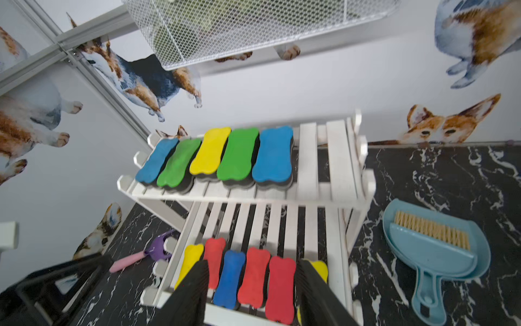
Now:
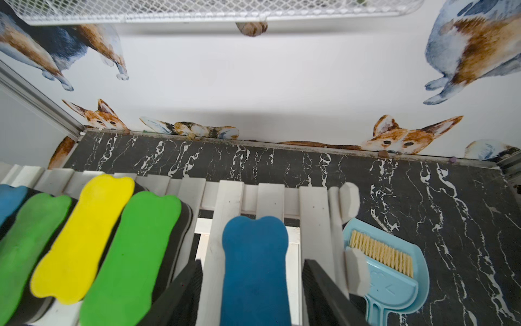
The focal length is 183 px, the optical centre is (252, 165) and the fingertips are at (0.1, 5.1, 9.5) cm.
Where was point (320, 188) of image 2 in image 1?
[338, 121]
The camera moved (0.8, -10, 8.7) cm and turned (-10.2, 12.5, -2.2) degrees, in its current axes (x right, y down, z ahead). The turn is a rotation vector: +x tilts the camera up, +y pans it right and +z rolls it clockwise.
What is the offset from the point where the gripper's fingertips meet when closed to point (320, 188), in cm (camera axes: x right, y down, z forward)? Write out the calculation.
In image 1: (338, 121)
Lens distortion: small
Corrected for the turn = (338, 121) rotated by (10.2, -12.5, 2.2) degrees = (299, 92)
Disparity in y = 92 - 188 = -96 px
Pixels from centre = 92 - 165 = -73 px
Depth = (focal length * move down - pixels from centre * move ahead) / disparity = (183 * (-10) - (-73) * 8.7) / (-96) = (-1830 - (-635.1)) / (-96) = -1194.9 / (-96) = 12.4 cm
Right of the camera = (x - centre x) * depth / focal length = (320 - 252) * 12.4 / 183 = 4.6 cm
Down from the camera = (y - centre y) * depth / focal length = (188 - 165) * 12.4 / 183 = 1.6 cm
From the fingertips = (right, down, depth) - fingertips = (4.6, 1.6, 12.4) - (0.1, 5.1, 9.5) = (4.5, -3.5, 2.9) cm
If I closed now, would that point be between the fingertips? no
